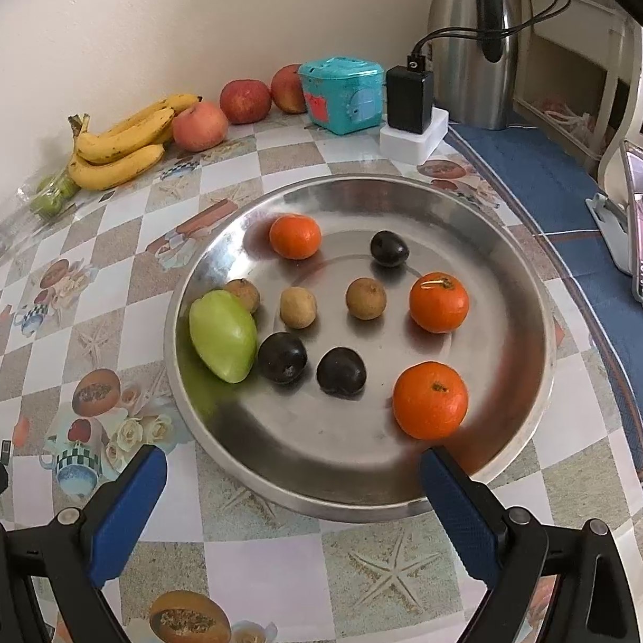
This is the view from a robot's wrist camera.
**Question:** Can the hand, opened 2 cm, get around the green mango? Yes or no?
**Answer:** no

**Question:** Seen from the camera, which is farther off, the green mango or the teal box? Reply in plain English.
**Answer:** In this photo, of the green mango and the teal box, the more distant one is the teal box.

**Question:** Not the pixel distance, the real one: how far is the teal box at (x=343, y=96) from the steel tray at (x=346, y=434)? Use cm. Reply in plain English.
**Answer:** Measured in 3D, the distance from the teal box to the steel tray is 33.3 cm.

